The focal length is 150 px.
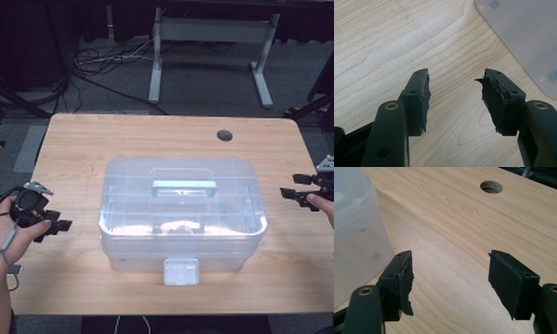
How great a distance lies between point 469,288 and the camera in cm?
20.7

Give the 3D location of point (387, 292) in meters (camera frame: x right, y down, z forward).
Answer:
(-0.027, 0.020, 0.070)

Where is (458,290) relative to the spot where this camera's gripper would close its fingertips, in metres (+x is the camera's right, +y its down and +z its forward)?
(0.014, 0.047, 0.092)

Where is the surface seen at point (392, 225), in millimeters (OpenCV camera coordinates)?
(-95, -45, 266)

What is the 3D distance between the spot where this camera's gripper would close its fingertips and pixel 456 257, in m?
0.122

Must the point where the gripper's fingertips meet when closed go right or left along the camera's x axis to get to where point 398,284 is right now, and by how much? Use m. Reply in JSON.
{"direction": "left", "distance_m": 0.026}

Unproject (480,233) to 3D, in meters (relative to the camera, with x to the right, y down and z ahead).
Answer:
(0.060, -0.028, 0.261)

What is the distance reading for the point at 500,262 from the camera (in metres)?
0.089

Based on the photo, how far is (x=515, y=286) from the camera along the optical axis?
0.074 meters

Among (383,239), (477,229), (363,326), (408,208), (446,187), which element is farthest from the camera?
(446,187)

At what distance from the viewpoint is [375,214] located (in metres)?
0.153

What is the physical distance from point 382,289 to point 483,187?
1.118 feet

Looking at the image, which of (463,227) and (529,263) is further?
(463,227)

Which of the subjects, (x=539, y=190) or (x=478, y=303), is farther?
(x=539, y=190)

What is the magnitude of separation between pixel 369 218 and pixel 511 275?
13.8cm

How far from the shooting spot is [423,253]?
23.6 centimetres

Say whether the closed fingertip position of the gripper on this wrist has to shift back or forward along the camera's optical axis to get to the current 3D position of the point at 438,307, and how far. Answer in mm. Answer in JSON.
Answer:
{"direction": "forward", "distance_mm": 78}

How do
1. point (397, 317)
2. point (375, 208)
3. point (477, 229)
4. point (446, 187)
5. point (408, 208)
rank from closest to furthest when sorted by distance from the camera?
1. point (397, 317)
2. point (375, 208)
3. point (477, 229)
4. point (408, 208)
5. point (446, 187)

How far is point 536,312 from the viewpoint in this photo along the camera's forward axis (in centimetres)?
7.1

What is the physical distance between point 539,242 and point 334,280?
296 mm

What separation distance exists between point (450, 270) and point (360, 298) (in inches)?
6.55

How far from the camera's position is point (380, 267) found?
0.699 ft

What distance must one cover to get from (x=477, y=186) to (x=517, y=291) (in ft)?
1.043

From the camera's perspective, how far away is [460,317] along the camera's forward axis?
0.610 feet

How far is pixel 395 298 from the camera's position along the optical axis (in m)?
0.071

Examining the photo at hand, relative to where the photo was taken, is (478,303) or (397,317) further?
(478,303)

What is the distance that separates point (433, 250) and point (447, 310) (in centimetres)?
9.2
